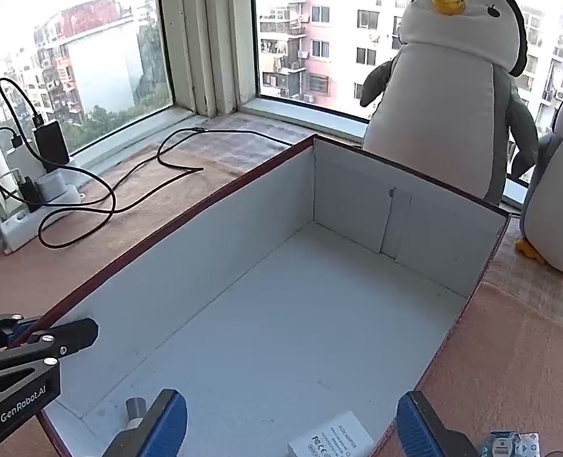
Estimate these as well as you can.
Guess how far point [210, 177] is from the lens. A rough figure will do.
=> Approx. 48 cm.
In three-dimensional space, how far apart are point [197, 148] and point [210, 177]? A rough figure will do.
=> Approx. 11 cm.
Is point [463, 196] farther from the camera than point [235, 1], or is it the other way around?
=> Point [235, 1].
